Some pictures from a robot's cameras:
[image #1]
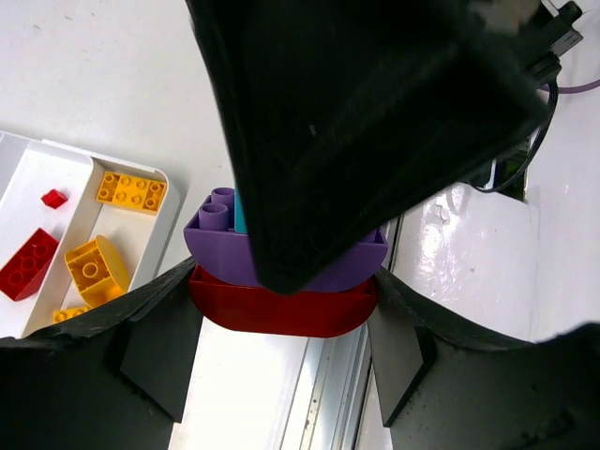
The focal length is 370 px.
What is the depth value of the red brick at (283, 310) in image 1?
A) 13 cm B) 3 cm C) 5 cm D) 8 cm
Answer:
A
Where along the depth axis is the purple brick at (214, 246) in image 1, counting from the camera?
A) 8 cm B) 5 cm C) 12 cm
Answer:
C
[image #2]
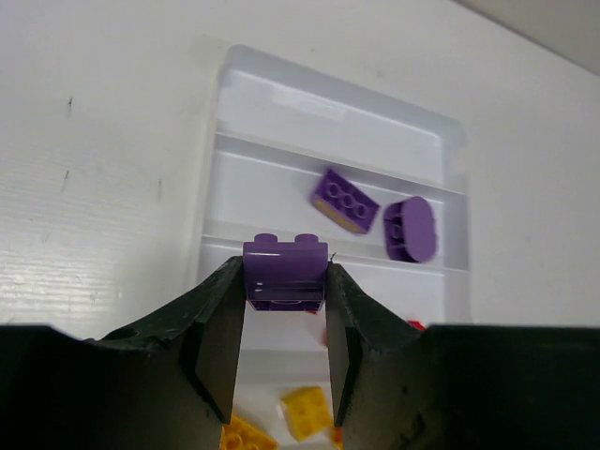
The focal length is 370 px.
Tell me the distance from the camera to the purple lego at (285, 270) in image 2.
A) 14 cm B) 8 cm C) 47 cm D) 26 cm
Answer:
A
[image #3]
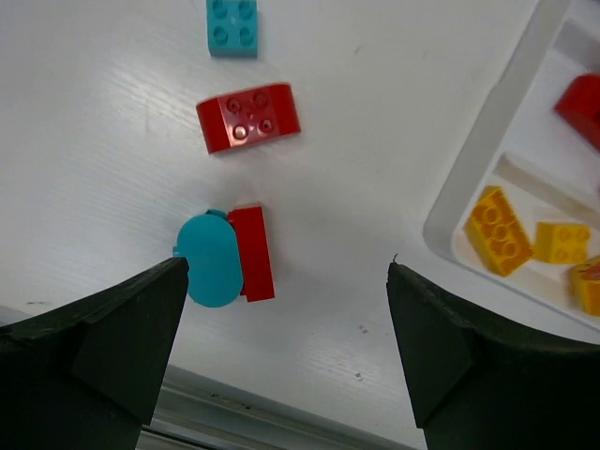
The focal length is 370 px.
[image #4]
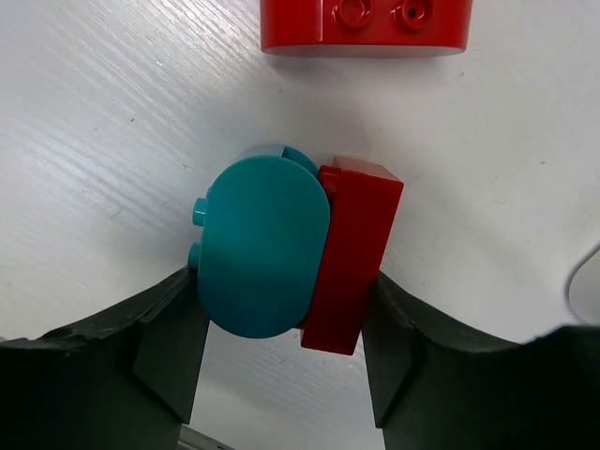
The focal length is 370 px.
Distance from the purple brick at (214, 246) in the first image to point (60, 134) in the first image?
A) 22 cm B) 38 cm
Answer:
B
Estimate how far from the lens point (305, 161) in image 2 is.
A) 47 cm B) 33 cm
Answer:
B
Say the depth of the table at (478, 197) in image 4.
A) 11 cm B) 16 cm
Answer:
B
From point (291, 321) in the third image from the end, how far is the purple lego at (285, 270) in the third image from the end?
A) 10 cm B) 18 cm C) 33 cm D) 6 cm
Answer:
B
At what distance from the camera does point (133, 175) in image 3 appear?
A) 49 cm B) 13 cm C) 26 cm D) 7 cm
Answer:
C
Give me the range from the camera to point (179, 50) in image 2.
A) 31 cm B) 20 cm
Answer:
A
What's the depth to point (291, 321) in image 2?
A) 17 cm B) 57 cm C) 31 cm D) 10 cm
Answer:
C
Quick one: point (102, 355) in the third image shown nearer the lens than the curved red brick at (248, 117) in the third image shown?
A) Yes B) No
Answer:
A
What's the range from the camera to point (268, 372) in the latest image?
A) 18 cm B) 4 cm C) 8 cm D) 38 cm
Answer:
A
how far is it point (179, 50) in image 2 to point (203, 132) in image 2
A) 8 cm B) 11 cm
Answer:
A
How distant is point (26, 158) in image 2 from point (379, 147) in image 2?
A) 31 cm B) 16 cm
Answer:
A
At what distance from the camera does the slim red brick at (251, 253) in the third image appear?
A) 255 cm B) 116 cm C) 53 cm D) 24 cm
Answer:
D
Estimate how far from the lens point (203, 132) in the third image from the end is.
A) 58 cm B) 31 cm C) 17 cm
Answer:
B
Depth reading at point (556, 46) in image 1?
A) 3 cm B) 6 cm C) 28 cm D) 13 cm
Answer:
C
